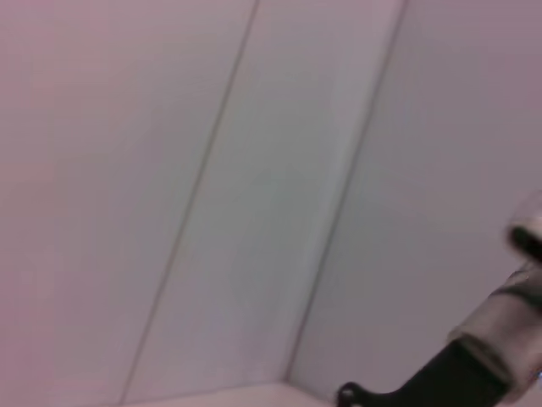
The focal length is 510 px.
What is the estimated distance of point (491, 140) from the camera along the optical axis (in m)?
0.80

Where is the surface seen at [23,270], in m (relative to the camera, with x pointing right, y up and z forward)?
(-0.201, -0.054, 0.432)

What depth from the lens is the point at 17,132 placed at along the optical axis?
40.0 cm

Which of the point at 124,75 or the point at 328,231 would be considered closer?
the point at 124,75

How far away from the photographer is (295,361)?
2.907ft

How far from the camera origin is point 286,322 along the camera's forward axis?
835 mm

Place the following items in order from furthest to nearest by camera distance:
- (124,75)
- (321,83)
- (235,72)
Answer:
(321,83) > (235,72) > (124,75)

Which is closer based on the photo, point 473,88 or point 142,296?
point 142,296

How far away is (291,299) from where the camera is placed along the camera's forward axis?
0.83 m

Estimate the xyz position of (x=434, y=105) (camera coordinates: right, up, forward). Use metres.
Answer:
(0.276, 0.163, 0.845)

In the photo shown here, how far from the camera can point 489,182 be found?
0.79m

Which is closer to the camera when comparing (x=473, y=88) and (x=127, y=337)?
(x=127, y=337)

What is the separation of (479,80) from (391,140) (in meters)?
0.16

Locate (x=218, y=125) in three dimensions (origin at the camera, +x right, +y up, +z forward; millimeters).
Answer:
(-54, 92, 584)

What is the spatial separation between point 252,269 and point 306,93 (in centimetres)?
25.5

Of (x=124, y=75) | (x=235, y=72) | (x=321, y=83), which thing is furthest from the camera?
(x=321, y=83)

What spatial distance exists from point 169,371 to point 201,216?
193 millimetres

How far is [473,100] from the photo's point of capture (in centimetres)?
81.9

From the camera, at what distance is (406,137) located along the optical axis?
0.86 meters

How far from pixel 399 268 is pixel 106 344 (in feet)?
1.60

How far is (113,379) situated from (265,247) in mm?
271

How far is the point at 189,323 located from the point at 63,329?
180 millimetres

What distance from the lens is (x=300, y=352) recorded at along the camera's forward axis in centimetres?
88.5
